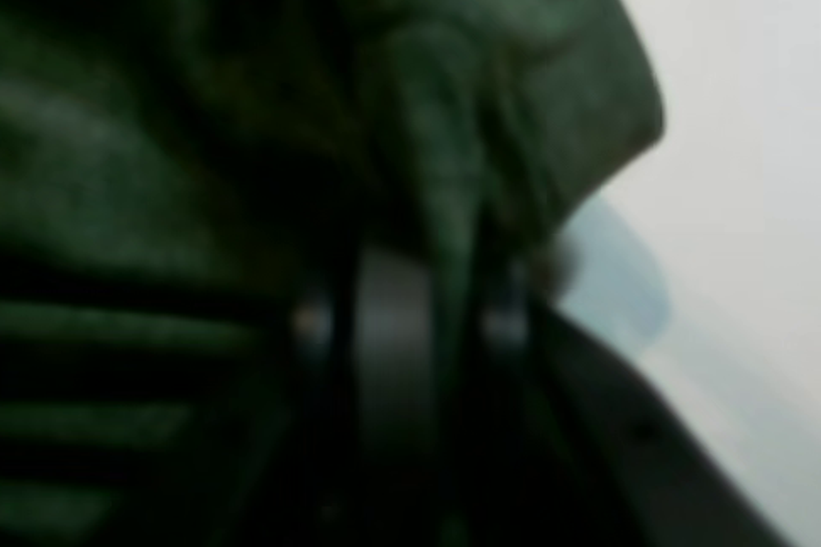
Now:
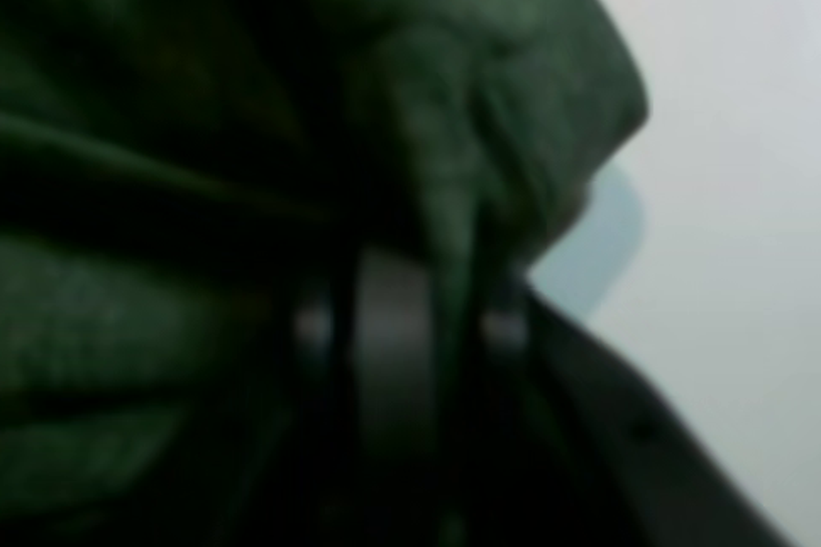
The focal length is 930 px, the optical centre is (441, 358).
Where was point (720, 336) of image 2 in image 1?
[764, 367]
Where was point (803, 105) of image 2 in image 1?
out of view
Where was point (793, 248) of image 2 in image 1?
out of view
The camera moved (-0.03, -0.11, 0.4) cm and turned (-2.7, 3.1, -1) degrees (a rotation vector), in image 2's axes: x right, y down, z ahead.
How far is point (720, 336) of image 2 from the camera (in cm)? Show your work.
Match in image 1: (764, 367)
Lens distortion: small
Without the rotation = (764, 367) rotated by (2.7, -3.1, 1) degrees = (709, 328)
Parallax in x = 709 - 720 = -11 px
Pixels from centre = 709 - 441 = 268 px
Depth = (focal length * move right - pixels from centre * move ahead) / parallax = (930 * (-0.03) - 268 * 0.4) / (-11) = (-27.9 - 107.2) / (-11) = -135.1 / (-11) = 12.3 cm
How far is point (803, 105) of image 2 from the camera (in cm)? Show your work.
Match in image 1: out of view, so can't triangulate
Depth ≈ 12.8 cm
